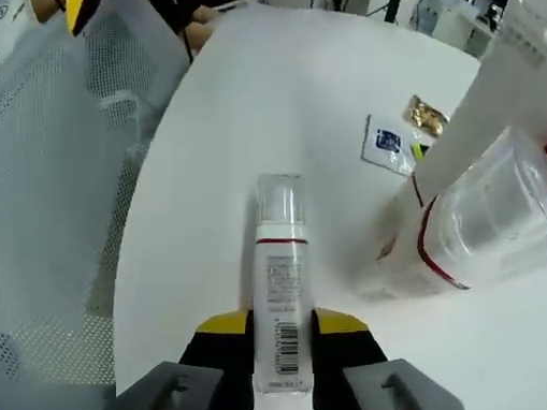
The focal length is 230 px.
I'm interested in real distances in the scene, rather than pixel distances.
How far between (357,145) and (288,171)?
2.59 inches

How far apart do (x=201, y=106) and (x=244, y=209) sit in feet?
0.41

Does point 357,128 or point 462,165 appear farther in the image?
point 357,128

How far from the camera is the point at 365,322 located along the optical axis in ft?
0.39

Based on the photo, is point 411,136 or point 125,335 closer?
point 125,335

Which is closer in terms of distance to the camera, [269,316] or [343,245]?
[269,316]

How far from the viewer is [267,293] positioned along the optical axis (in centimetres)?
10.4

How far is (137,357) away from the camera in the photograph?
10.8 centimetres

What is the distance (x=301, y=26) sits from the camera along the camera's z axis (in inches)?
12.20

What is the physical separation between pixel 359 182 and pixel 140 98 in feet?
0.81

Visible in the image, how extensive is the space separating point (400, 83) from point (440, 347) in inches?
11.52

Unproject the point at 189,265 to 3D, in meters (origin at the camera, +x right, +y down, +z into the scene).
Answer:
(-0.055, 0.039, 0.138)

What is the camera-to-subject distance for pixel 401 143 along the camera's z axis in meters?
0.18

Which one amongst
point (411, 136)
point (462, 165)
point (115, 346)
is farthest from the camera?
point (411, 136)

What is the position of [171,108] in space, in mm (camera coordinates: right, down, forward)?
(-109, -102, 209)

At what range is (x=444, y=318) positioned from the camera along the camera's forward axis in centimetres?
11.3

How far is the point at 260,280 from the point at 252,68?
0.24m

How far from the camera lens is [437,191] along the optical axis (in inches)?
4.02

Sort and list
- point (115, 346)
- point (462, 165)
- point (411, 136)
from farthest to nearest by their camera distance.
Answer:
point (411, 136) → point (115, 346) → point (462, 165)

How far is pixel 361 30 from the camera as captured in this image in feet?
1.04

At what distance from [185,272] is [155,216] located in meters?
0.05

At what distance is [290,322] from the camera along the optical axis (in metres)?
0.10

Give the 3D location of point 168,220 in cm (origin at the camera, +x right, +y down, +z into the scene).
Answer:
(-7.7, 1.1, 15.3)
